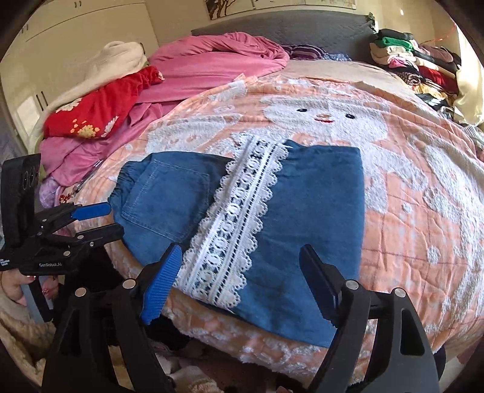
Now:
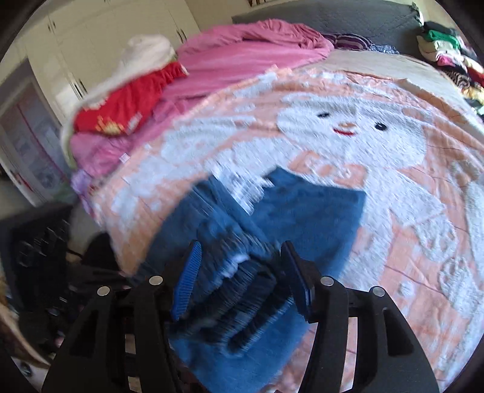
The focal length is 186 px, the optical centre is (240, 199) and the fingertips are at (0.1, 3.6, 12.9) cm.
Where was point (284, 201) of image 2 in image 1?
[305, 156]
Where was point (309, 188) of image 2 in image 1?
[321, 147]
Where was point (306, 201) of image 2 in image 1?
[321, 155]
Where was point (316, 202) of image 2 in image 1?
[329, 155]
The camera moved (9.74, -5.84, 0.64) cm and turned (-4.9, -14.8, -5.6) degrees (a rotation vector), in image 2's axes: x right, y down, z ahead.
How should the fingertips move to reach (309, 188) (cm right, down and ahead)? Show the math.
In image 1: (321, 147)
Lens distortion: too large to triangulate
Depth by eye: about 17.0 cm
Right of the camera: about 6.6 cm
Down from the camera: about -1.0 cm
Offset = (right, down, depth) - fingertips = (6.6, -1.0, 17.0) - (0.1, 3.6, 12.9) = (6.5, -4.6, 4.1) cm
If I closed now, would that point be between the fingertips? no
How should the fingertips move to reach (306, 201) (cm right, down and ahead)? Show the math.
In image 1: (321, 155)
Lens distortion: too large to triangulate
Depth by eye: about 16.6 cm
Right of the camera: about 6.2 cm
Down from the camera: about 0.2 cm
Offset = (right, down, depth) - fingertips = (6.2, 0.2, 16.6) - (0.1, 3.6, 12.9) = (6.1, -3.4, 3.7) cm
If I closed now, would that point be between the fingertips? no
